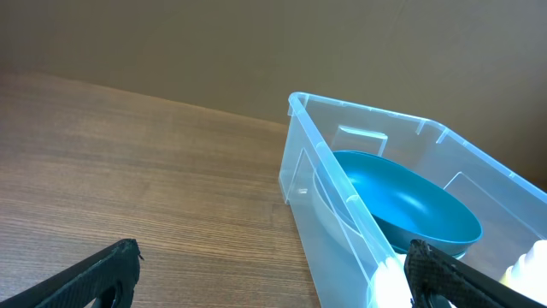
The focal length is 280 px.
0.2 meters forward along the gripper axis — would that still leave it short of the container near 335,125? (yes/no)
Yes
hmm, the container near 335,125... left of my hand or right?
right
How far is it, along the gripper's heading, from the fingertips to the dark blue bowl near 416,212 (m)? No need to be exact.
0.25
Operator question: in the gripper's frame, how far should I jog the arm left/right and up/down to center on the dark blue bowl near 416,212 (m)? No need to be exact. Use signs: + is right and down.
0.21, 0.18
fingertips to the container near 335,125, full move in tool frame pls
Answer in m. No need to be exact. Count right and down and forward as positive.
0.09, 0.08, 0.34
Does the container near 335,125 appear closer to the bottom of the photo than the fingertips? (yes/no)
No
